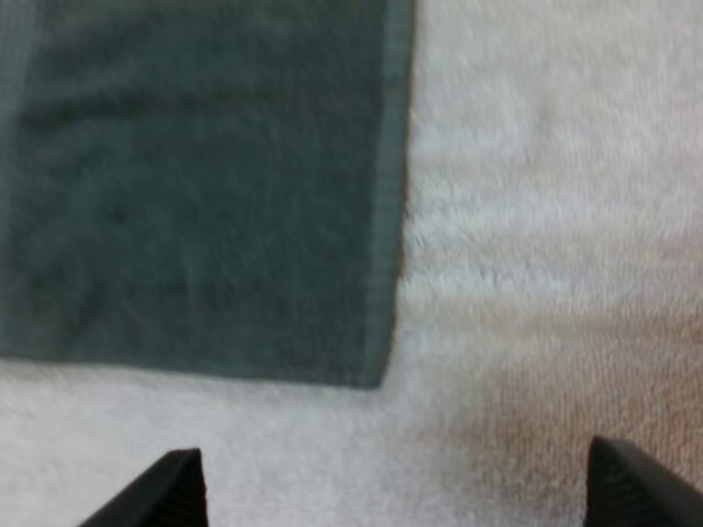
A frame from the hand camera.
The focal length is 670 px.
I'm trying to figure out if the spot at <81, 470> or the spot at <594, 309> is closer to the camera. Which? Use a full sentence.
When the spot at <81, 470> and the spot at <594, 309> are compared by distance to the camera, the closer is the spot at <594, 309>.
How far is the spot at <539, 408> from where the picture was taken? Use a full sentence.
Judging by eye, the spot at <539, 408> is 29.4 cm from the camera.
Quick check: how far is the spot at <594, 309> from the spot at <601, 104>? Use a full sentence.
The straight-line distance between the spot at <594, 309> and the spot at <601, 104> is 9.0 cm.
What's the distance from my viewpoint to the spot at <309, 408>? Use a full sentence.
In this image, the depth of the spot at <309, 408> is roughly 31.9 cm.
